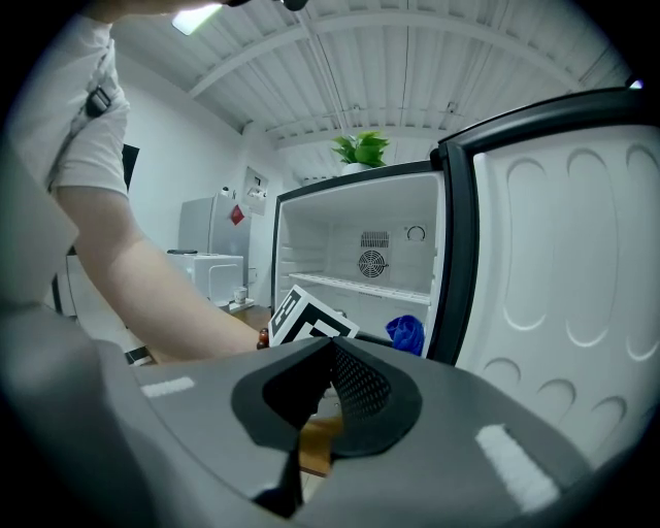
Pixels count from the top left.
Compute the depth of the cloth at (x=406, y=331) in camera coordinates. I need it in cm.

Approximately 20.5 centimeters

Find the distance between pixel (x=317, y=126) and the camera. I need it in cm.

Approximately 193.8 centimeters

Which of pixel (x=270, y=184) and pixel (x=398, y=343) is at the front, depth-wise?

Pixel (x=398, y=343)

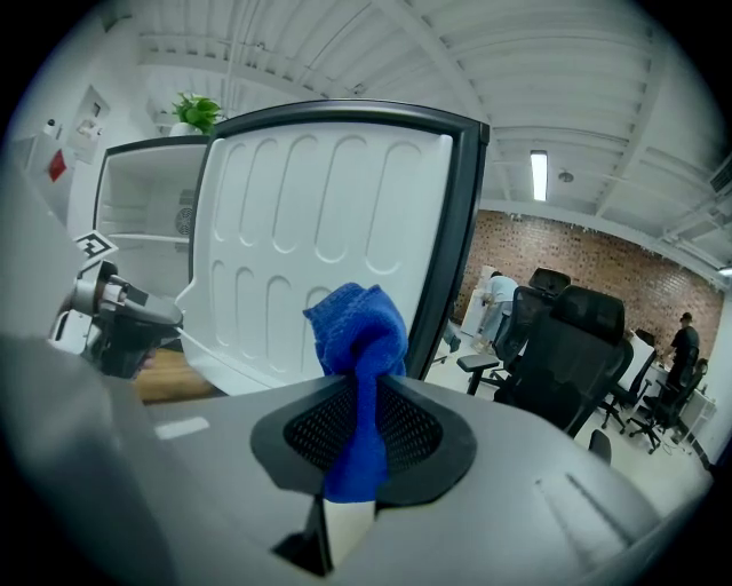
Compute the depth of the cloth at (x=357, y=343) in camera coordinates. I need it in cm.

Approximately 9.9 centimeters

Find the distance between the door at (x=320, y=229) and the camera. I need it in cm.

Approximately 17.7 centimeters

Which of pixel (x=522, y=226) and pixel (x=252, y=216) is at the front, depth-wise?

Pixel (x=252, y=216)

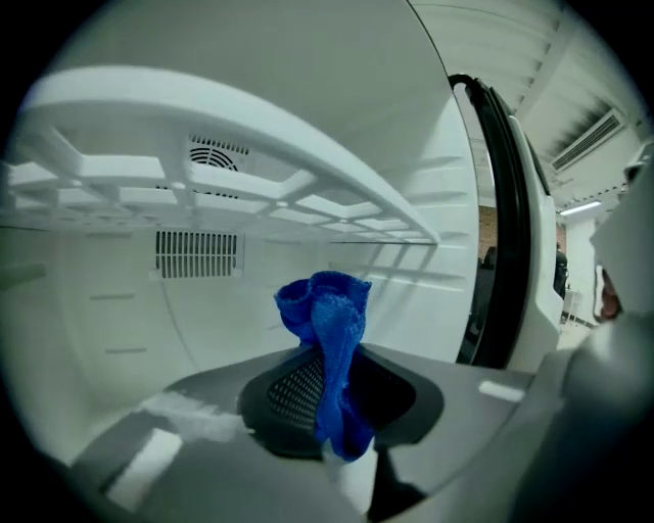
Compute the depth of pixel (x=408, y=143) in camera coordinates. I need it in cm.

Approximately 14.4 centimeters

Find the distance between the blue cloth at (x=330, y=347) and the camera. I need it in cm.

Approximately 9.5 centimeters

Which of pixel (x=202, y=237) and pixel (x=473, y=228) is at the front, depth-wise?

Pixel (x=473, y=228)

